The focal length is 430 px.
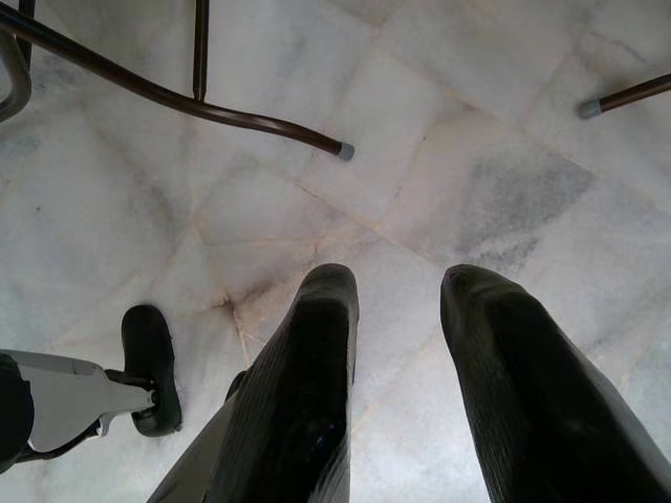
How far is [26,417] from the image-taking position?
0.356 meters

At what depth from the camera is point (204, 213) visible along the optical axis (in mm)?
690

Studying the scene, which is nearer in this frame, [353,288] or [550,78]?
[353,288]

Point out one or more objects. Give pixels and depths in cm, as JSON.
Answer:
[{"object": "tiled floor", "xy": [502, 135], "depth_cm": 67.5}]

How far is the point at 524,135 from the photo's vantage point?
67.3cm

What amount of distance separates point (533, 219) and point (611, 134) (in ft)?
0.613

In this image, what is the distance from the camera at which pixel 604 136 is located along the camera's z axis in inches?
26.18

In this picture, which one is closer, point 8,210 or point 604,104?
point 604,104

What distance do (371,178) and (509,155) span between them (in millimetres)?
220

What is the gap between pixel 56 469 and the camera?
65.4cm

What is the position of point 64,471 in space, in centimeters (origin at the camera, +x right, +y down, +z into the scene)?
(-42.3, 34.6, 65.2)

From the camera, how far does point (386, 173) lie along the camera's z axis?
67.8cm

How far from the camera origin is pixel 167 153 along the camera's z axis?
0.709 m

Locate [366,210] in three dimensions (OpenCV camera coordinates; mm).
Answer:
(46, -59, 672)

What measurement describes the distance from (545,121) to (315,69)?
38.5 cm

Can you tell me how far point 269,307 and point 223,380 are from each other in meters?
0.132

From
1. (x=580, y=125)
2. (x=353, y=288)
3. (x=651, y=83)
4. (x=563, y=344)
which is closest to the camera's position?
(x=563, y=344)

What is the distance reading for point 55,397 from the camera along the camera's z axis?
0.394m
